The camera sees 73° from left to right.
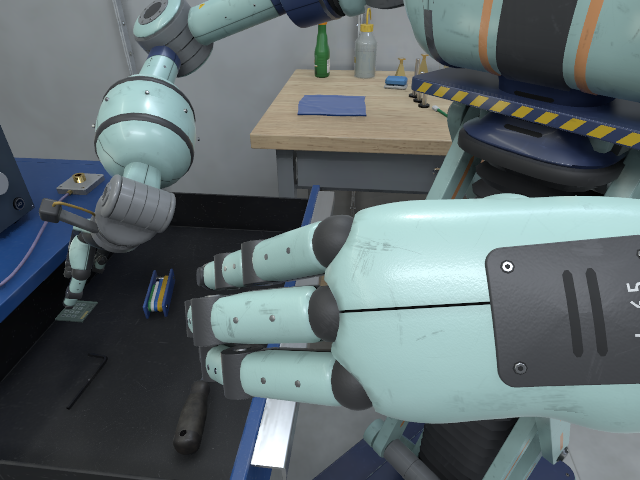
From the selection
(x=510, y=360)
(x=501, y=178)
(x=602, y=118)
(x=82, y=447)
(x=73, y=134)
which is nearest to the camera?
(x=510, y=360)

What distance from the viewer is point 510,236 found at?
109 mm

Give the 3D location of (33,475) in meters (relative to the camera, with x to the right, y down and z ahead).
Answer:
(-0.300, 0.246, 0.453)

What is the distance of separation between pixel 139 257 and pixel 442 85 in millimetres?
693

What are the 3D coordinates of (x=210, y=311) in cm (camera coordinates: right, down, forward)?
(-3.7, 2.4, 14.6)

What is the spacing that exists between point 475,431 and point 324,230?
0.707 meters

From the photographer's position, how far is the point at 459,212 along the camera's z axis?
116 mm

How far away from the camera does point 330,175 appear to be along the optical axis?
1.124 meters

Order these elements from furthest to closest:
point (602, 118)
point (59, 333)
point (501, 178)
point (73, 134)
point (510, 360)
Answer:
point (73, 134) > point (59, 333) > point (501, 178) > point (602, 118) > point (510, 360)

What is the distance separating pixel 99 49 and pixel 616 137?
6.066 ft

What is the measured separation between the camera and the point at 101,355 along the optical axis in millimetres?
672

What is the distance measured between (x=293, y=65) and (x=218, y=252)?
1008mm

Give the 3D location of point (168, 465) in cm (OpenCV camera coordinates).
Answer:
(-18.6, 27.7, 53.1)

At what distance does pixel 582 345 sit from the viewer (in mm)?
101

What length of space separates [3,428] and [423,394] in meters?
0.677

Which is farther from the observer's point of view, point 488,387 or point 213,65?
point 213,65

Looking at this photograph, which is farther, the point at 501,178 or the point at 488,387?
the point at 501,178

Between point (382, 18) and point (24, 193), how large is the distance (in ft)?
4.184

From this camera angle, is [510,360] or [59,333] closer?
[510,360]

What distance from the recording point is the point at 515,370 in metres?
0.104

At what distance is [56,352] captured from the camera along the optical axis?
68.4 cm

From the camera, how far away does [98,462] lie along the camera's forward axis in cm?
53.5

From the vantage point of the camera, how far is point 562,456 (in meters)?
0.793
